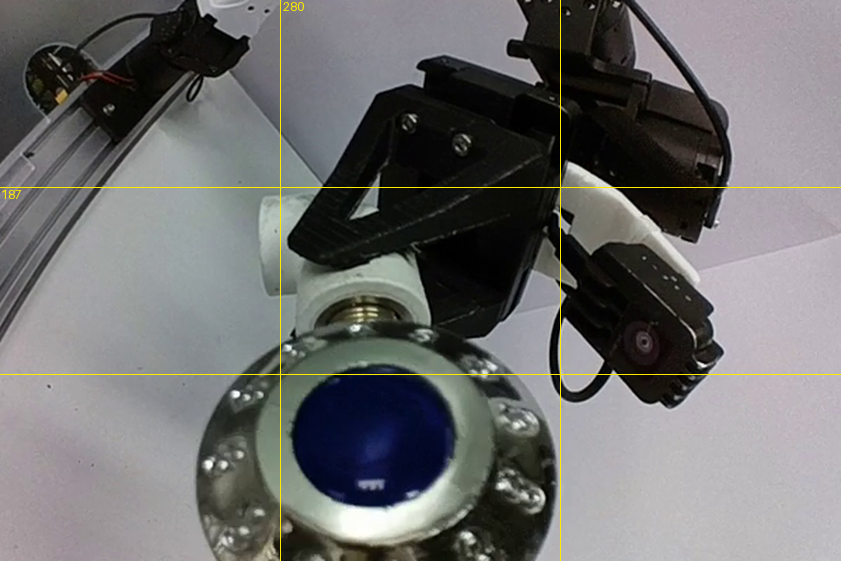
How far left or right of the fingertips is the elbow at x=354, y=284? left 0.4 inches
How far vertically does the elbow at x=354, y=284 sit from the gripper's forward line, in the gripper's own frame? up 1.2 inches
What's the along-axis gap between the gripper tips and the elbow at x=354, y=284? 1.8 inches
